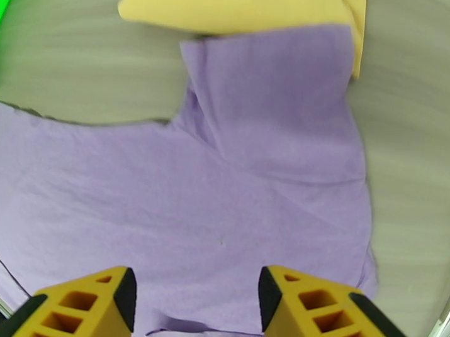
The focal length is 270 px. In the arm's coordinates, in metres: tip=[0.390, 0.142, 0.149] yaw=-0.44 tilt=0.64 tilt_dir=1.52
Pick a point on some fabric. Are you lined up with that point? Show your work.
Fabric: at (251, 182)
Where the gripper would land if lowered straight down: (248, 222)
Error right in the picture ≈ 0.004 m
Error up in the picture ≈ 0.035 m
Picture right, in the arm's axes = (cos(yaw), sin(yaw)) = (cos(-0.44), sin(-0.44)) = (0.905, -0.426)
Picture up, in the arm's axes = (-sin(yaw), cos(yaw)) = (0.426, 0.905)
Move = error right · picture right + error up · picture up = 0.004 · (0.905, -0.426) + 0.035 · (0.426, 0.905) = (0.019, 0.030) m
Goal = tip + move = (0.390, 0.142) + (0.019, 0.030) = (0.409, 0.172) m
Distance to move = √(0.019² + 0.030²) = 0.036 m
Lined up (within 0.02 m)? 0.036 ≥ 0.02, so no
